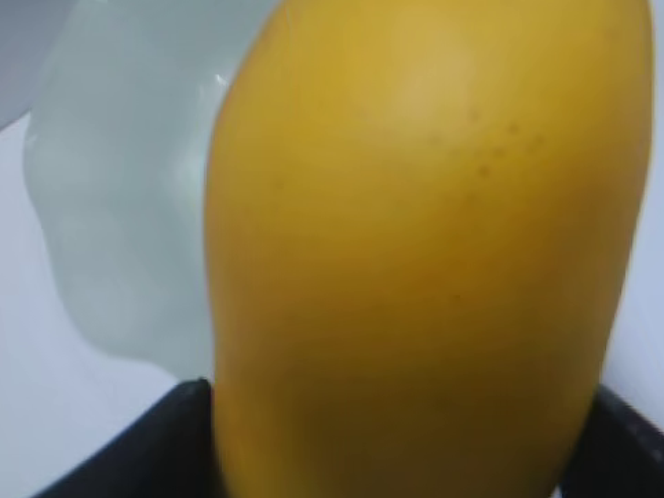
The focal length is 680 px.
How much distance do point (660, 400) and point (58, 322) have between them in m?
0.249

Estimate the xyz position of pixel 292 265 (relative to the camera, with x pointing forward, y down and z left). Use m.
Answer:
(0.076, 0.002, 0.004)

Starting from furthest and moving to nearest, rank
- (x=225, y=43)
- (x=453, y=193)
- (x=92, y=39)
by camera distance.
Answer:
(x=225, y=43)
(x=92, y=39)
(x=453, y=193)

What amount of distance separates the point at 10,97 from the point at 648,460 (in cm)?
30.4

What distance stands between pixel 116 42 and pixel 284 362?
229 mm

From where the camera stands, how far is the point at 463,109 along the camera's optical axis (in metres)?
0.067

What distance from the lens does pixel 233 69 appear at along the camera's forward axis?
30.3 centimetres

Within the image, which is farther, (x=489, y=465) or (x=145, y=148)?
(x=145, y=148)

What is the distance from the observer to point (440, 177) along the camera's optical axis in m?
0.068

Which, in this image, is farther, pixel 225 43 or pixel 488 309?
pixel 225 43

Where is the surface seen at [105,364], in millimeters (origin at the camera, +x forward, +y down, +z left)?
(295, 49, 96)

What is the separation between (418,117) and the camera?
0.223 feet

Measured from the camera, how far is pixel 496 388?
0.079 metres

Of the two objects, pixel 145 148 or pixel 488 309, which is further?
pixel 145 148

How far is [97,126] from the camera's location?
26.8cm

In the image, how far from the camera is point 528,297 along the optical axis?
7.5 centimetres

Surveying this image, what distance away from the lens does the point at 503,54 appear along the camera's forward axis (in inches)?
2.66

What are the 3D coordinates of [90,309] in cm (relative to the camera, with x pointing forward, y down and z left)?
(24.9, 2.2, 8.6)

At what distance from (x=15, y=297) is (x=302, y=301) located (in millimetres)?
271

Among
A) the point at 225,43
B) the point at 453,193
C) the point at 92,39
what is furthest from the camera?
the point at 225,43

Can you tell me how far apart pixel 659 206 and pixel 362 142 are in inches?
9.32

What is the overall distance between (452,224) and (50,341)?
0.272 m

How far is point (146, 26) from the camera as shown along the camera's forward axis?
10.99 inches
